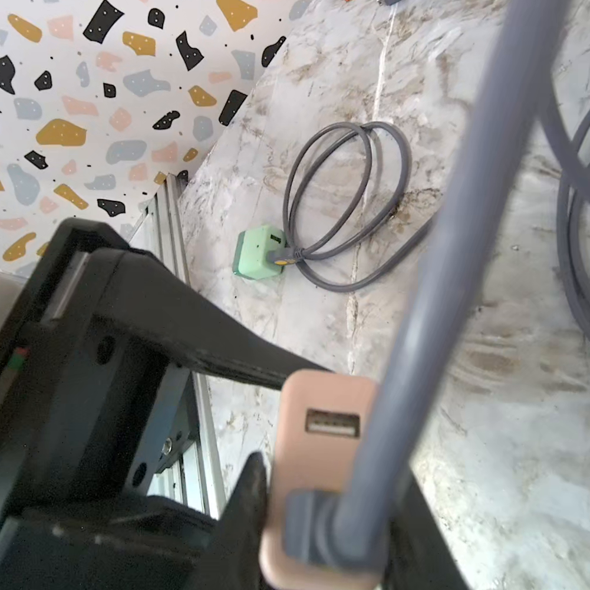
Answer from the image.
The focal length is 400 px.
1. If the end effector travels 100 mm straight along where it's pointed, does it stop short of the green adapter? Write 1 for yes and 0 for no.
1
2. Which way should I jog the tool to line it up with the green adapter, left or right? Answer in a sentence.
The green adapter is positioned to the gripper's left.
